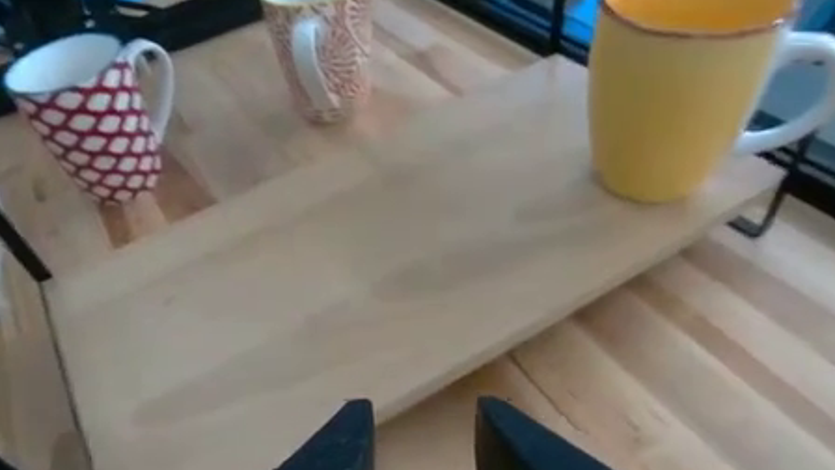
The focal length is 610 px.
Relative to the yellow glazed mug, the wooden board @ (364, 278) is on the left in the image.
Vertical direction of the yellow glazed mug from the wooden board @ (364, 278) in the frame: up
